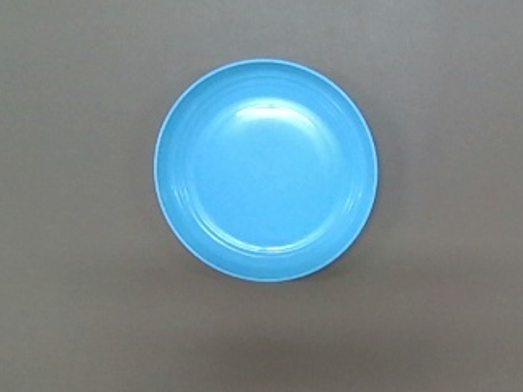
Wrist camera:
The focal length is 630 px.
Tell me how wide the blue plate near (266, 154) is. Use mm. Reply in plain English.
Answer: The blue plate near (266, 154) is roughly 197 millimetres across.
How far back from the lens is the blue plate near (266, 154)? Use mm. Reply in plain English.
Answer: Looking through the camera, the blue plate near (266, 154) is about 571 millimetres away.
